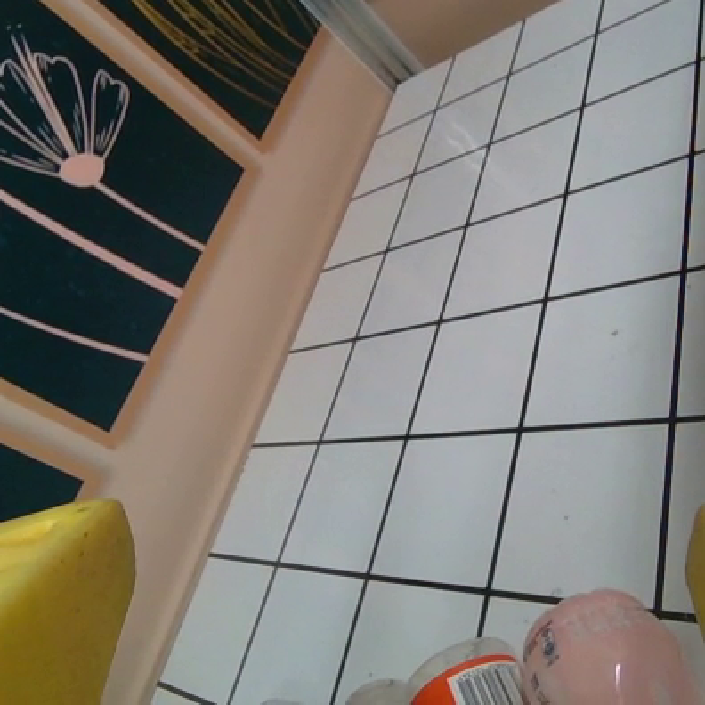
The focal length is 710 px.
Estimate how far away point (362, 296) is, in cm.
66.8
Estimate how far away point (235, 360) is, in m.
0.704
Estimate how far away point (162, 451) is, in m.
0.632
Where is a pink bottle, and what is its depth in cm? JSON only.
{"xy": [599, 650], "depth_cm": 27.3}
